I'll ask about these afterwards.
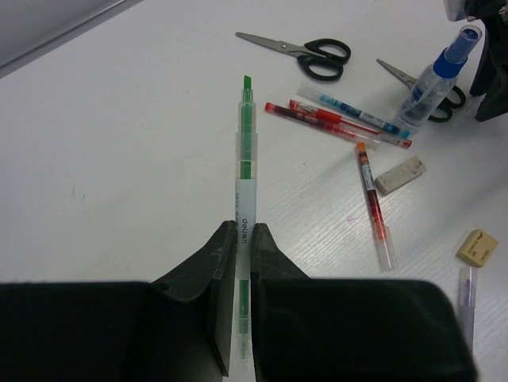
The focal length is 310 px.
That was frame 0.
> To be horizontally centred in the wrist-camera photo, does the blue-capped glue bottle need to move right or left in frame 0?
Left.
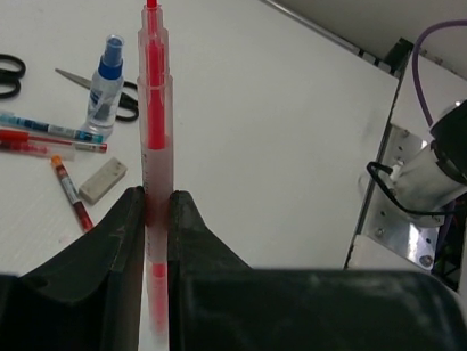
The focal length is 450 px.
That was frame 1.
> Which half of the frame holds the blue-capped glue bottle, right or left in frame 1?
Left.
